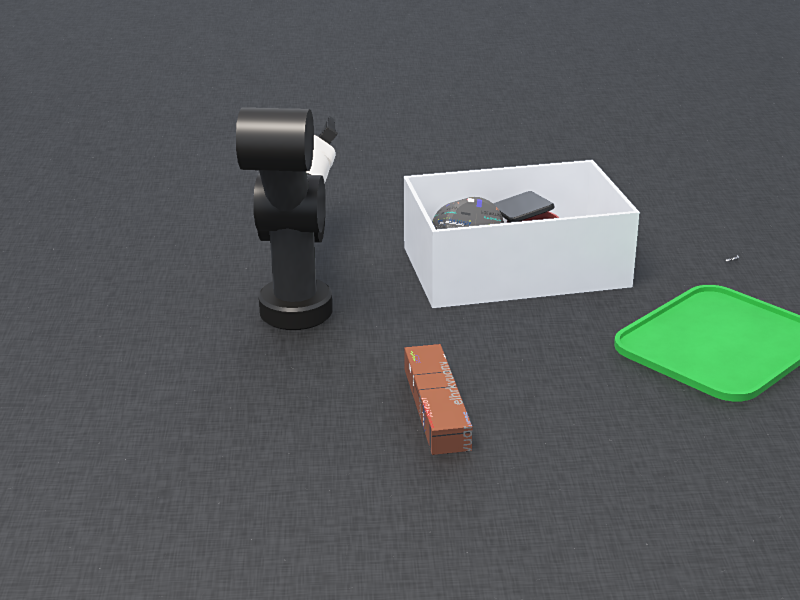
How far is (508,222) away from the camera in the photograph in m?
1.789

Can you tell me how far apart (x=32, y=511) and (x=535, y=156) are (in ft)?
3.982

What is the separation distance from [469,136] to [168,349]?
89.9 centimetres

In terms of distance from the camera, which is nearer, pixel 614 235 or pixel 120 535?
pixel 120 535

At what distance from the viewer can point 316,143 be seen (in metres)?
1.842

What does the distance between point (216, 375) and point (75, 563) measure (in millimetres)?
379

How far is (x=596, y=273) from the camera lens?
1.783 m

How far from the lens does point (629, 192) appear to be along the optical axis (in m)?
2.108

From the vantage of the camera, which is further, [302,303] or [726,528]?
[302,303]

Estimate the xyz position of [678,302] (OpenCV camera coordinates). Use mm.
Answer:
(395, 4, 1752)

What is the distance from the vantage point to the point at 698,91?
2560 millimetres

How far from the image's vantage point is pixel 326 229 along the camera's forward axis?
1988 millimetres

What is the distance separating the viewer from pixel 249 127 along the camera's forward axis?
150.9 cm

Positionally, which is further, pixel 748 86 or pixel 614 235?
pixel 748 86

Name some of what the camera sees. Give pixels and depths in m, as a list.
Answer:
- tray (716, 342): 1.659 m
- phone (523, 206): 1.796 m

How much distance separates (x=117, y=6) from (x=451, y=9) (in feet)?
2.819

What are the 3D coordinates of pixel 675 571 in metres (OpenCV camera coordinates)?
(0.282, 0.278, 1.263)

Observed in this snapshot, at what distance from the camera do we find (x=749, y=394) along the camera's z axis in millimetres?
1537
